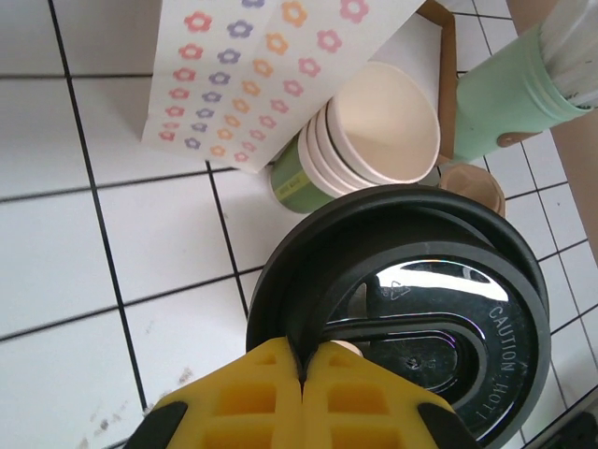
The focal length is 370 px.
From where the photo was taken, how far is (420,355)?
0.099 meters

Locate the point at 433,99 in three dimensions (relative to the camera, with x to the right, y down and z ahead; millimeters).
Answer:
(169, -158, 456)

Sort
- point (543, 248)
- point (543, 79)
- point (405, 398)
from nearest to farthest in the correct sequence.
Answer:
point (405, 398) < point (543, 79) < point (543, 248)

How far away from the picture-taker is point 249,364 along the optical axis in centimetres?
7.8

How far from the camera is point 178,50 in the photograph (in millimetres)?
212

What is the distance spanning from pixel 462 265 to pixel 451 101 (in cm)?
41.6

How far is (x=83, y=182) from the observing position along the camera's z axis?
302mm

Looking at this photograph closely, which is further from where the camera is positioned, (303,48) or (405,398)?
(303,48)

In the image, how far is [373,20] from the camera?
0.584ft

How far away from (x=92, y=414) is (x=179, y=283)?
0.375ft

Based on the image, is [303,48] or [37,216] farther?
[37,216]

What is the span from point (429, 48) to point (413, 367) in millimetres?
477

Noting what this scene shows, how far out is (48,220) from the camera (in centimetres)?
28.6

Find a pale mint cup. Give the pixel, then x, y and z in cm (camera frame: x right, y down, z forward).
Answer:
[509,94], at (22.2, -13.9, 38.3)

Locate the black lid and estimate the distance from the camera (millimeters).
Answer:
(420, 318), 93 millimeters

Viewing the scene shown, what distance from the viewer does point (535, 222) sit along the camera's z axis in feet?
1.823

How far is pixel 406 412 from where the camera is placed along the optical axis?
6.1 centimetres

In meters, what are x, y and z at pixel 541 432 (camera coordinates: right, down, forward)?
(0.318, 0.268, 0.476)

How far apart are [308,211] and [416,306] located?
0.880 feet
